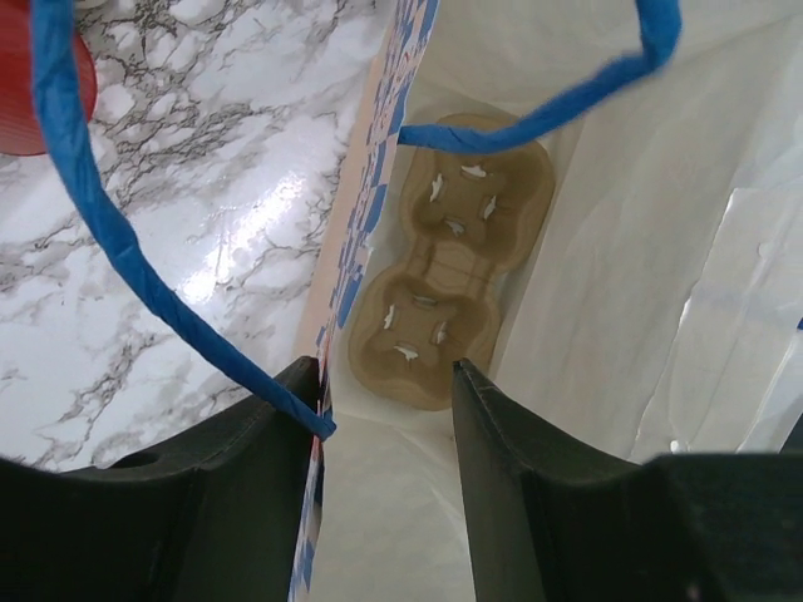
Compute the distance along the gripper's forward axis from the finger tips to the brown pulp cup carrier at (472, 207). About 217 millimetres.
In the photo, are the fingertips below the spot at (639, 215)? Yep.
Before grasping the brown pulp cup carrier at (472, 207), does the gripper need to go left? Nope.
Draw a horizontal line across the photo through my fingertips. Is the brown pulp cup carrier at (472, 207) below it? Nope.
